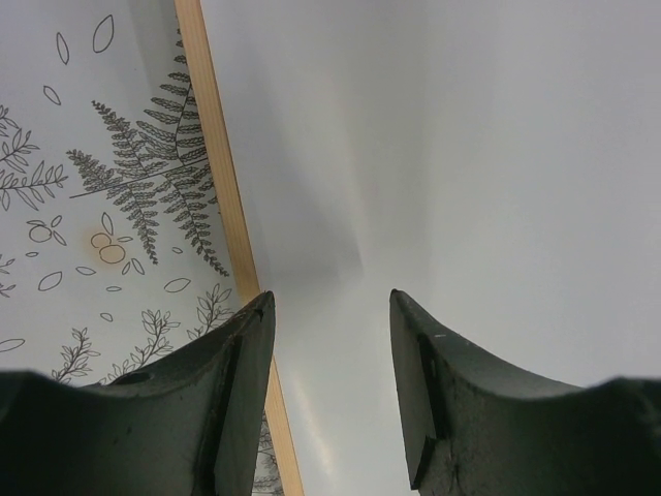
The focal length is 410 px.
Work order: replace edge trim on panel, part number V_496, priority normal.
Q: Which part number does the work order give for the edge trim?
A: The part number is V_496.
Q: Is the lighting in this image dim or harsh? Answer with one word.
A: Dim
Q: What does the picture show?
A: Two black gripper fingers are over a plain pale surface, with a thin light-brown strip separating it from a white area printed with dark outlines of ferns and leaves.
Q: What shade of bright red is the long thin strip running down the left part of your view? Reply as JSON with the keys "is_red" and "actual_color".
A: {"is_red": false, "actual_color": "light brown"}
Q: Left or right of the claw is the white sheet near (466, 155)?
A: right
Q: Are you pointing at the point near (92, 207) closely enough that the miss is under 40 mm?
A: no
